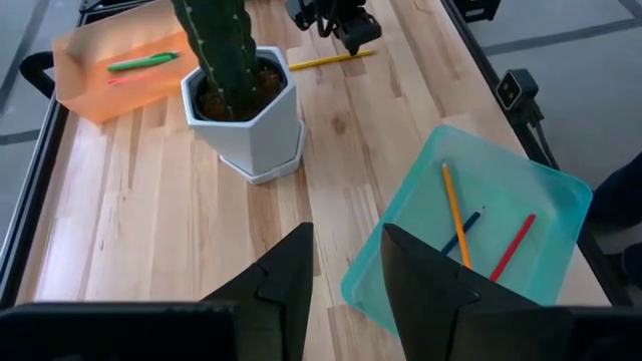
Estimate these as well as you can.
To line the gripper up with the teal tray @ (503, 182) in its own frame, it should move 9.1 inches to the right and 3.6 inches down.
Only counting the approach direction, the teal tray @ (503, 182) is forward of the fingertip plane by 12.4 inches.
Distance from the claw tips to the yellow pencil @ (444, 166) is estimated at 15.4 inches.
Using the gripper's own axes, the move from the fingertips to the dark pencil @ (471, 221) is 7.2 inches to the right, 5.3 inches down and 11.1 inches forward.
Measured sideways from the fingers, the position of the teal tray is 9.1 inches to the right.
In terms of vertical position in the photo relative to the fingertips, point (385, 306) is further down.
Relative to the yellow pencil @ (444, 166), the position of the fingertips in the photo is lower.
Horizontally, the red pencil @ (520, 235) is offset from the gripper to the right.
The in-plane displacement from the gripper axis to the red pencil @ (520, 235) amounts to 9.3 inches to the right and 5.7 inches down.
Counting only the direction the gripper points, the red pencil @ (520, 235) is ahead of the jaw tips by 10.4 inches.
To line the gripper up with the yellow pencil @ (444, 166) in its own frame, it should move 6.4 inches to the right and 3.2 inches down.
